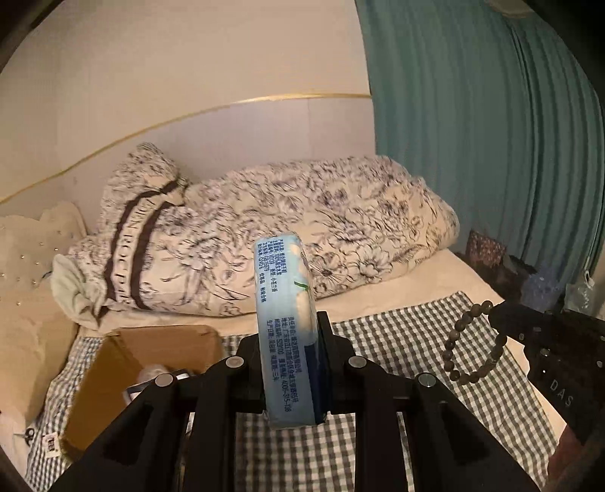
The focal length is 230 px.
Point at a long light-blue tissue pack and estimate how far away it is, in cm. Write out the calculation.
Pixel: (288, 337)
Edges: (259, 334), (317, 328)
Size in the image = sqrt((317 - 259)^2 + (334 - 328)^2) = 58 px
Physical size: about 1.9 cm
Distance from the camera = focal length * physical size / size in the image = 230 * 1.9 / 58 = 7.5 cm
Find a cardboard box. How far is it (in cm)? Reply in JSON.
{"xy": [175, 347], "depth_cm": 33.1}
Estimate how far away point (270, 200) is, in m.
0.67
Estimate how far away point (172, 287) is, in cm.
47.4
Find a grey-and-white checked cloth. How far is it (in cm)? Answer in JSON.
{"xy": [307, 458], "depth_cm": 24.7}
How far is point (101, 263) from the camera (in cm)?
46.5
